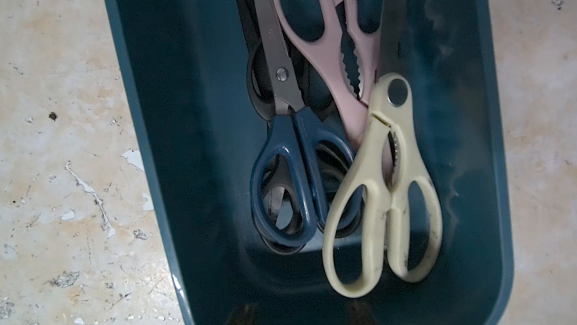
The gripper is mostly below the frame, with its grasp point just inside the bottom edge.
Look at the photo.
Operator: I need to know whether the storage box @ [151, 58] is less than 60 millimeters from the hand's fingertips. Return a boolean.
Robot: false
